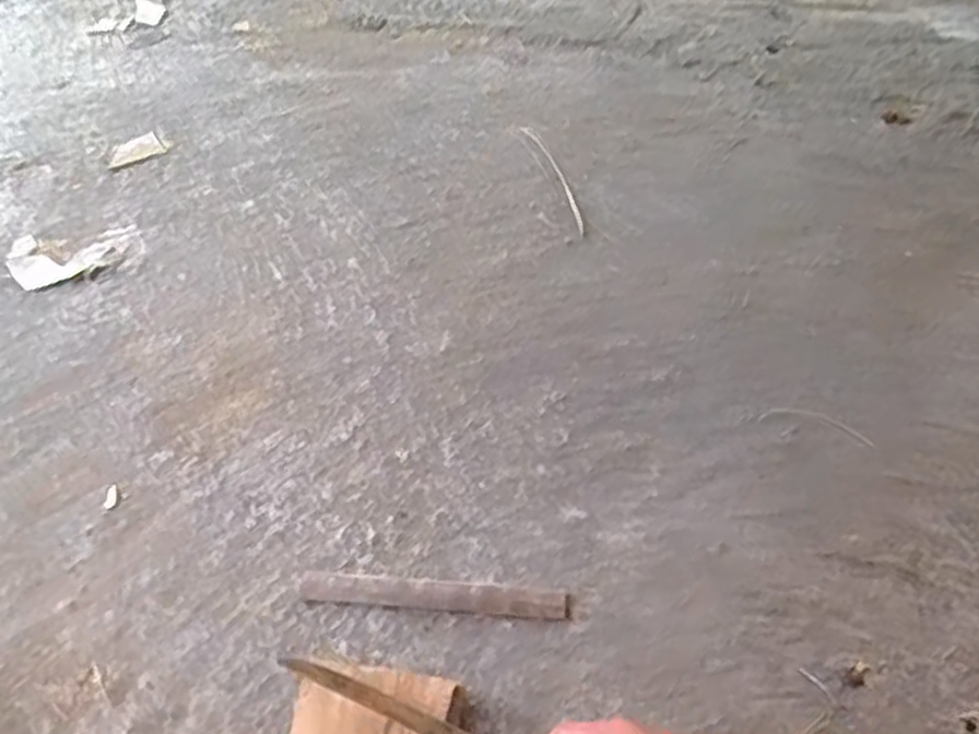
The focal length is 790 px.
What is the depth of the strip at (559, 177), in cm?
90.1
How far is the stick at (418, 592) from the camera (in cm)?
67.2
